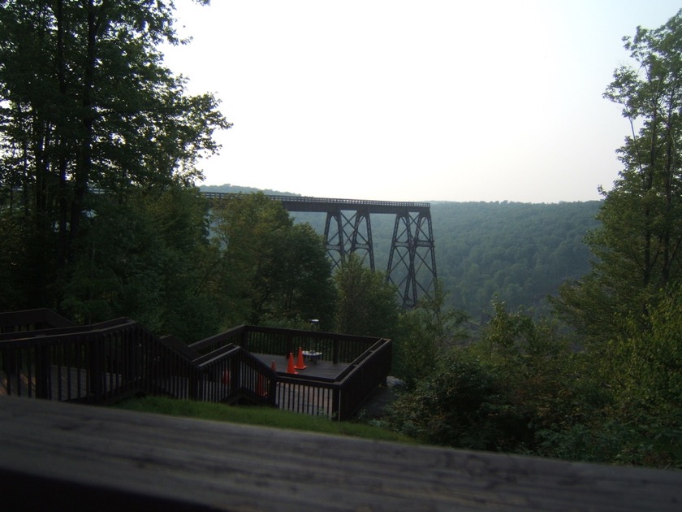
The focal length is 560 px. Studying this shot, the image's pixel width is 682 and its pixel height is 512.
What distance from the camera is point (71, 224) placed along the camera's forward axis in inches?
501

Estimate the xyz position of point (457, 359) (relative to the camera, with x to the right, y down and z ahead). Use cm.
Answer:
(216, 192, 1042)

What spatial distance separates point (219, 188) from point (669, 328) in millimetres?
60503

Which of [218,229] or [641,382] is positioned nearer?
[641,382]

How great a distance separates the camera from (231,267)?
2214 centimetres

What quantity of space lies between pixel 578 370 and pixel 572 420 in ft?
16.7

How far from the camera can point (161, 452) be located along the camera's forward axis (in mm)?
872

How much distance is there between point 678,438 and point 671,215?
18.0 m

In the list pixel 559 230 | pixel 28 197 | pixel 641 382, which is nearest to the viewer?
pixel 641 382

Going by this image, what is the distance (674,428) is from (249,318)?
18.6 meters

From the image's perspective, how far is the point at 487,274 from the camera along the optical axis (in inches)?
2771

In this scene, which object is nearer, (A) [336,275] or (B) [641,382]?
(B) [641,382]

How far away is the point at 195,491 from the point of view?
30.4 inches

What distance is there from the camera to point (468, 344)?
2808cm

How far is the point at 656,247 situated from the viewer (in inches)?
922

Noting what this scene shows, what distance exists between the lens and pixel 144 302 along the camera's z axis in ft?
40.7

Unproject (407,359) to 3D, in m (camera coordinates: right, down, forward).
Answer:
(2.27, 3.56, 19.31)

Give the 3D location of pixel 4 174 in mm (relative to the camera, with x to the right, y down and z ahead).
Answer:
(-7445, -1805, 12430)

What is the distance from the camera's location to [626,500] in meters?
0.78

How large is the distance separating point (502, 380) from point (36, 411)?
10039 millimetres

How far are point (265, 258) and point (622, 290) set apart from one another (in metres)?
16.0

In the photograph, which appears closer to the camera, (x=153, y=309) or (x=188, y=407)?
(x=188, y=407)

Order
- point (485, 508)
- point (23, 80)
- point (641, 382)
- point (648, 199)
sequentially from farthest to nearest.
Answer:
point (648, 199)
point (23, 80)
point (641, 382)
point (485, 508)
